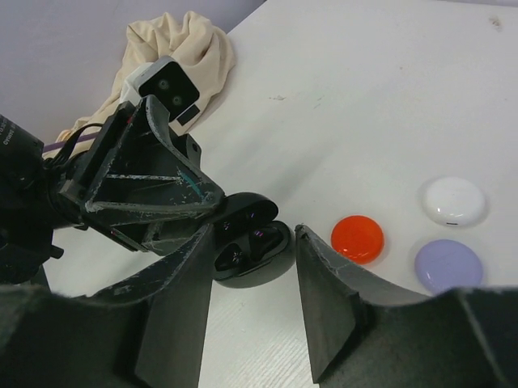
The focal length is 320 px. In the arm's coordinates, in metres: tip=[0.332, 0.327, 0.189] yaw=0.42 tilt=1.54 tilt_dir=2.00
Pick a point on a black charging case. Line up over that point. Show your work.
Black charging case: at (251, 250)
Spot straight below the gripper: (262, 240)
Gap right in the picture ≈ -0.007 m
Gap up in the picture ≈ -0.003 m
Picture right, in the arm's axes = (cos(yaw), sin(yaw)) = (cos(0.42), sin(0.42)) = (0.913, 0.408)
Picture up, in the arm's axes = (-sin(yaw), cos(yaw)) = (-0.408, 0.913)
Move = gap right · picture right + gap up · picture up = -0.007 · (0.913, 0.408) + (-0.003) · (-0.408, 0.913) = (-0.005, -0.006) m
New position = tip + move = (0.332, 0.327) + (-0.005, -0.006) = (0.327, 0.321) m
Length of the move = √((-0.005)² + (-0.006)²) = 0.008 m
Lined up before moving (within 0.02 m)? 0.008 < 0.02, so yes
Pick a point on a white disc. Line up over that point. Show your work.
White disc: at (453, 200)
Spot straight below the gripper: (262, 240)
Gap right in the picture ≈ 0.132 m
Gap up in the picture ≈ 0.087 m
Picture right, in the arm's axes = (cos(yaw), sin(yaw)) = (cos(0.42), sin(0.42)) = (0.913, 0.408)
Picture up, in the arm's axes = (-sin(yaw), cos(yaw)) = (-0.408, 0.913)
Move = gap right · picture right + gap up · picture up = 0.132 · (0.913, 0.408) + 0.087 · (-0.408, 0.913) = (0.085, 0.133) m
New position = tip + move = (0.332, 0.327) + (0.085, 0.133) = (0.417, 0.460) m
Length of the move = √(0.085² + 0.133²) = 0.158 m
Lined up before moving (within 0.02 m)? 0.158 ≥ 0.02, so no
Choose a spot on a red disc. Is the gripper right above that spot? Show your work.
Red disc: at (358, 238)
Spot straight below the gripper: (262, 240)
Gap right in the picture ≈ 0.044 m
Gap up in the picture ≈ 0.068 m
Picture right, in the arm's axes = (cos(yaw), sin(yaw)) = (cos(0.42), sin(0.42)) = (0.913, 0.408)
Picture up, in the arm's axes = (-sin(yaw), cos(yaw)) = (-0.408, 0.913)
Move = gap right · picture right + gap up · picture up = 0.044 · (0.913, 0.408) + 0.068 · (-0.408, 0.913) = (0.012, 0.080) m
New position = tip + move = (0.332, 0.327) + (0.012, 0.080) = (0.344, 0.407) m
Length of the move = √(0.012² + 0.080²) = 0.081 m
Lined up (within 0.02 m)? 0.081 ≥ 0.02, so no
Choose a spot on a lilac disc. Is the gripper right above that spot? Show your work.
Lilac disc: at (447, 264)
Spot straight below the gripper: (262, 240)
Gap right in the picture ≈ 0.108 m
Gap up in the picture ≈ 0.031 m, after correcting for the viewing angle (in raw pixels, the point is below the landing spot)
Picture right, in the arm's axes = (cos(yaw), sin(yaw)) = (cos(0.42), sin(0.42)) = (0.913, 0.408)
Picture up, in the arm's axes = (-sin(yaw), cos(yaw)) = (-0.408, 0.913)
Move = gap right · picture right + gap up · picture up = 0.108 · (0.913, 0.408) + 0.031 · (-0.408, 0.913) = (0.086, 0.072) m
New position = tip + move = (0.332, 0.327) + (0.086, 0.072) = (0.418, 0.399) m
Length of the move = √(0.086² + 0.072²) = 0.112 m
Lined up (within 0.02 m)? 0.112 ≥ 0.02, so no
